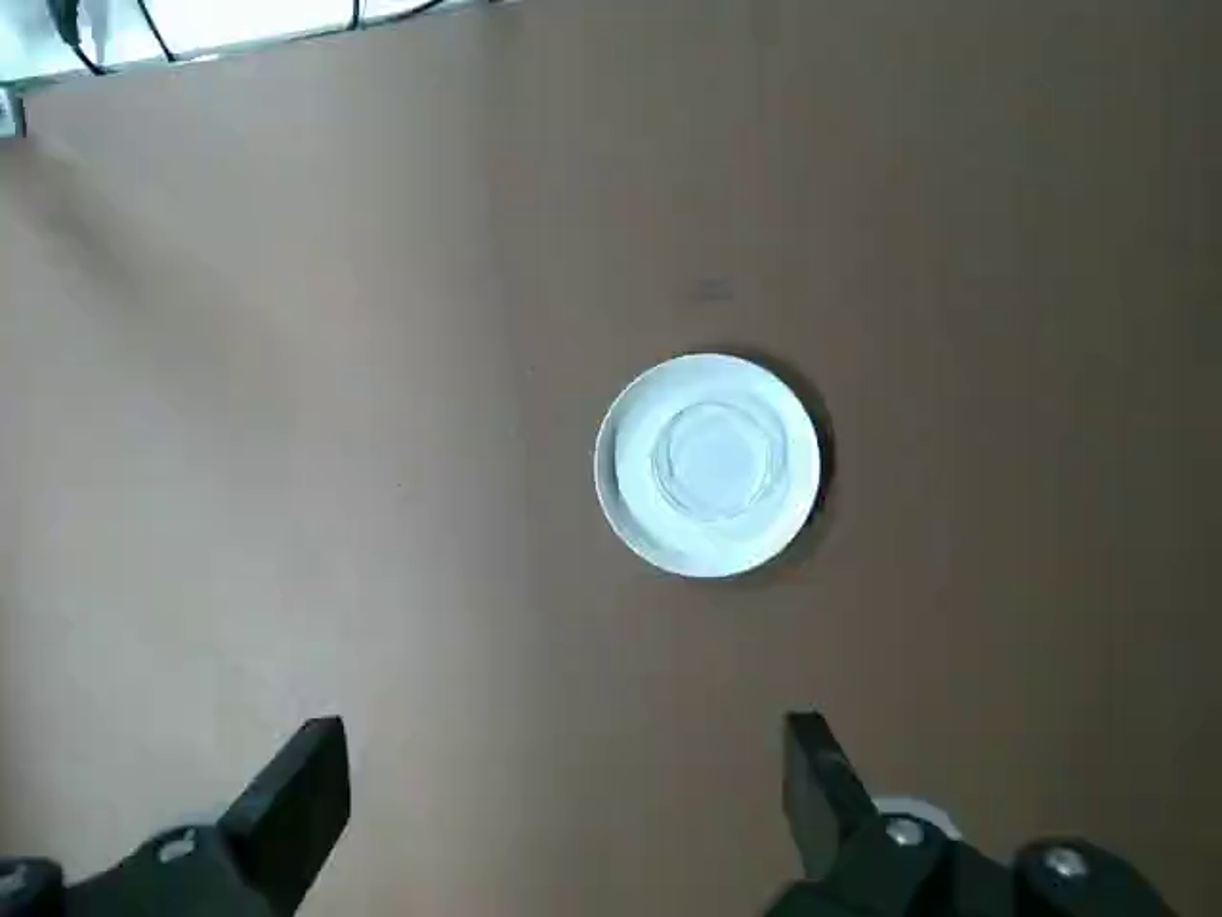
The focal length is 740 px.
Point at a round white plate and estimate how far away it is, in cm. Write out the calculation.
Pixel: (707, 447)
Edge pixels: (594, 465), (820, 465)
Size in the image = 820 − 594 = 226 px
Physical size ≈ 18.6 cm
Distance from the camera = focal length × physical size ÷ size in the image = 740 × 18.6 ÷ 226 = 60.9 cm
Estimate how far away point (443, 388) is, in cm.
63.9
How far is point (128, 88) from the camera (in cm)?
64.0
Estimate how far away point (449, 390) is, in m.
0.639
